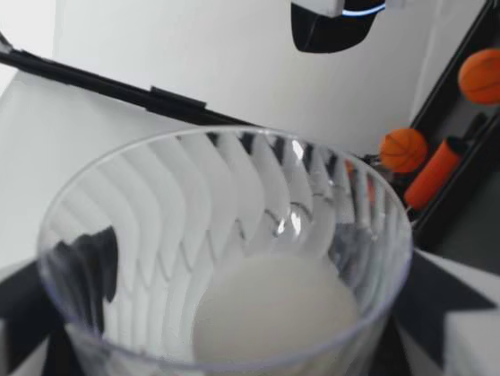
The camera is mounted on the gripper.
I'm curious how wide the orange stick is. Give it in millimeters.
32 mm
